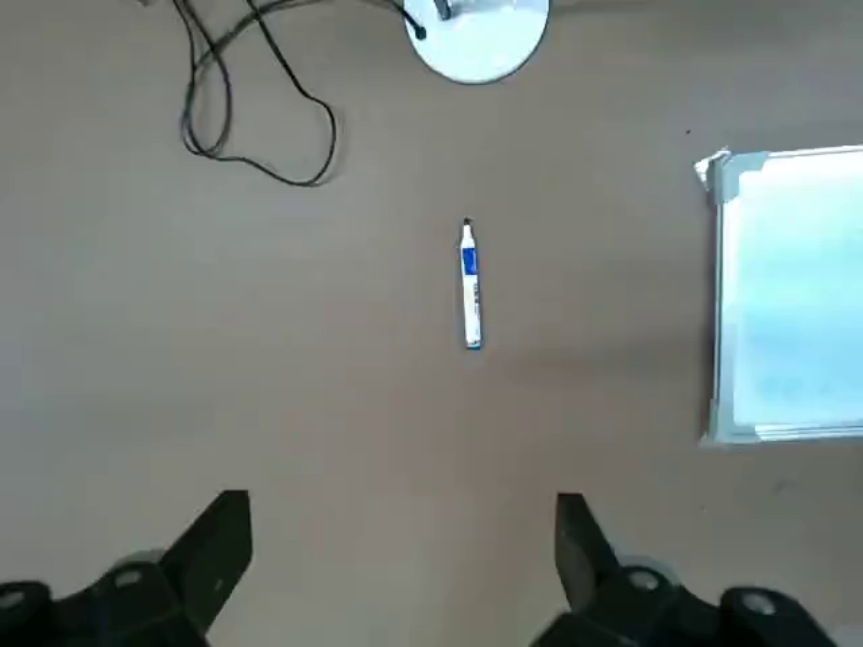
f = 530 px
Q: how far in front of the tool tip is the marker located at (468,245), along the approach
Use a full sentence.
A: The approach-axis offset between the TCP and the marker located at (468,245) is 40.4 cm.
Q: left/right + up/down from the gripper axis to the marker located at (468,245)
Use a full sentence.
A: The sideways and vertical offset from the gripper's axis to the marker located at (468,245) is 3.7 cm to the right and 8.9 cm up.
